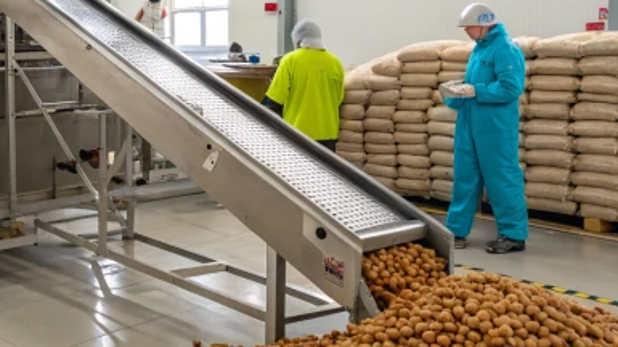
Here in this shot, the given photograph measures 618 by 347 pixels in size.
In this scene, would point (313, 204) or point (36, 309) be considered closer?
point (313, 204)

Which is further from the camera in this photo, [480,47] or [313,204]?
[480,47]

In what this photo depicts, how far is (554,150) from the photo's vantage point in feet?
20.8

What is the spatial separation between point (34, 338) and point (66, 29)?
4.96 feet

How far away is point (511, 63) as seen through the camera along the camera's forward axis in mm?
5371

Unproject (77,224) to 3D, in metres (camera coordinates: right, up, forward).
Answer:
(-1.76, -0.39, 6.16)

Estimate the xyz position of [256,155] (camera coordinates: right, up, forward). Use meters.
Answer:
(-0.23, 0.08, 3.48)

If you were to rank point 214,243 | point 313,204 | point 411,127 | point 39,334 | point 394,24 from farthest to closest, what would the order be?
point 394,24, point 411,127, point 214,243, point 39,334, point 313,204

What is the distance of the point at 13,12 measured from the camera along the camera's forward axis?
434 cm

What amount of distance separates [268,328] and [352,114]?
13.1 ft

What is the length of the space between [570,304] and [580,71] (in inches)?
137

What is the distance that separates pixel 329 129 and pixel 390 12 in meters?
4.70

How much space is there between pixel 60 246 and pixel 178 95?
2179mm

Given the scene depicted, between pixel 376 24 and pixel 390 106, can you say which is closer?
pixel 390 106

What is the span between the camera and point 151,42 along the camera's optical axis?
4.44 m

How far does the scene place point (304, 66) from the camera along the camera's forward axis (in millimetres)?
6272

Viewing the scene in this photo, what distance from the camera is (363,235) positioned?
10.4 ft

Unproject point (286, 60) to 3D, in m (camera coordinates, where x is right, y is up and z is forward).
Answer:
(-0.18, 0.87, 6.34)

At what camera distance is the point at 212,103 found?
12.9 feet

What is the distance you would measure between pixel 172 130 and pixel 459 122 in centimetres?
263

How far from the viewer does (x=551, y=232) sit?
21.0 feet

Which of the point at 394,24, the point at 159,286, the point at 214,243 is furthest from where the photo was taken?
the point at 394,24

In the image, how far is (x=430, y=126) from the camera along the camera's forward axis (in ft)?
22.4
